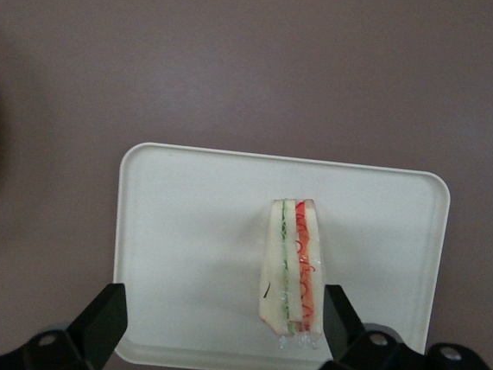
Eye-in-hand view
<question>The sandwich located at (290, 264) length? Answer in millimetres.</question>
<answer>144 mm</answer>
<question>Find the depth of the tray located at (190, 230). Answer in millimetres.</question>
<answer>392 mm</answer>
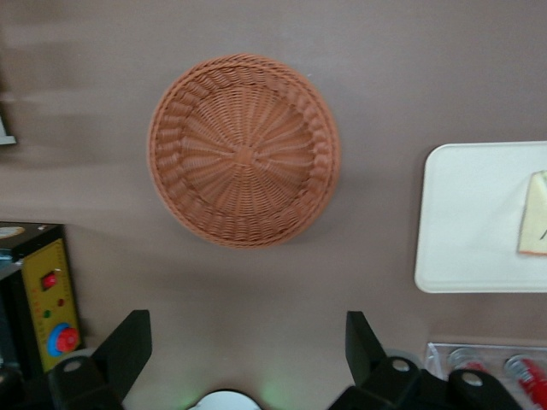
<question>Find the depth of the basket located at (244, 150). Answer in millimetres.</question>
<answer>541 mm</answer>
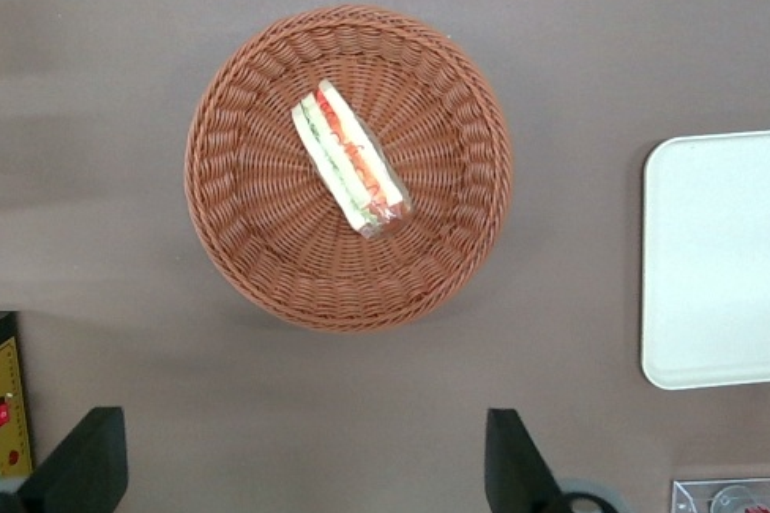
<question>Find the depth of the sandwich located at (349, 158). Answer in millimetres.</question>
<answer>502 mm</answer>
